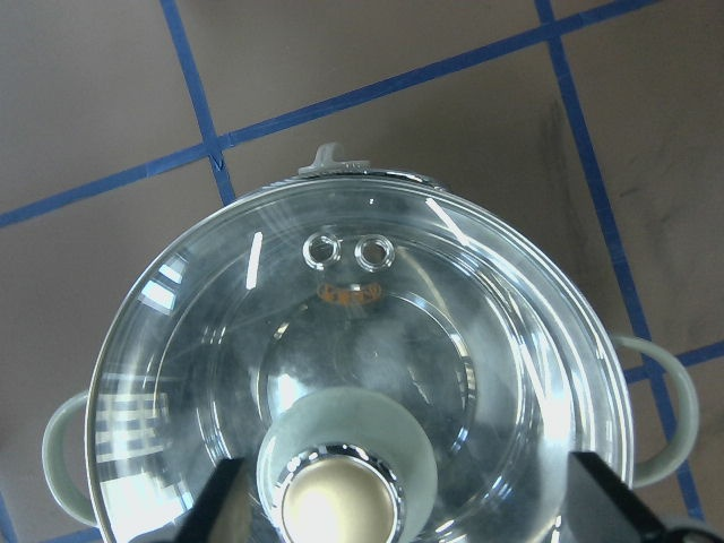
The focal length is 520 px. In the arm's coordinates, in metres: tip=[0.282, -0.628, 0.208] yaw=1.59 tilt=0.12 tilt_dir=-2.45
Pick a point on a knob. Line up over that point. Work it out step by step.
Knob: at (341, 502)
Where the gripper would land: (404, 434)
Offset right in the image ≈ -0.020 m
Offset up in the image ≈ -0.015 m
Image right, in the arm's axes = (cos(yaw), sin(yaw)) = (cos(1.59), sin(1.59)) = (-0.019, 1.000)
Image up, in the arm's axes = (-sin(yaw), cos(yaw)) = (-1.000, -0.019)
Move = offset right × image right + offset up × image up = -0.020 × (-0.019, 1.000) + (-0.015) × (-1.000, -0.019) = (0.015, -0.020) m
Target = tip + move = (0.282, -0.628) + (0.015, -0.020) = (0.297, -0.648) m
Distance to move = √(0.015² + (-0.020)²) = 0.025 m
Lined up already (within 0.02 m)? 0.025 ≥ 0.02, so no
